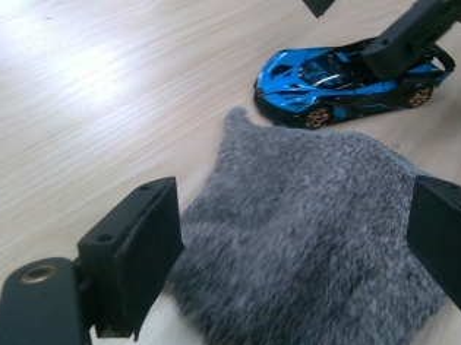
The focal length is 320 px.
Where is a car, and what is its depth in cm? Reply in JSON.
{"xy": [321, 89], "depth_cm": 22.3}
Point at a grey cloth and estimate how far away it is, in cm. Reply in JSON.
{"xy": [299, 277], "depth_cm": 12.6}
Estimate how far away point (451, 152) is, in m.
0.228
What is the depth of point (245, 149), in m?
0.191
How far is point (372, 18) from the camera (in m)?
0.344
